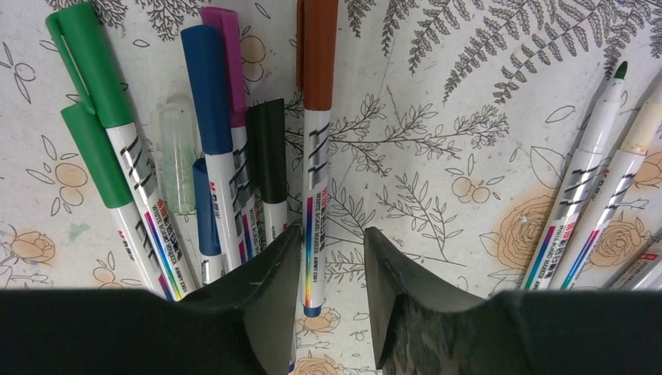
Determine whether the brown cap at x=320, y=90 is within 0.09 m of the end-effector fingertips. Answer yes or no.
Yes.
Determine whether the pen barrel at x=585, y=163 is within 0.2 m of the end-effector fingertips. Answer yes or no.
Yes.
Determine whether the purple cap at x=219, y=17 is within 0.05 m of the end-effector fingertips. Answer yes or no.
No.
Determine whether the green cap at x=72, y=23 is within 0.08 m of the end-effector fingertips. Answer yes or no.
No.
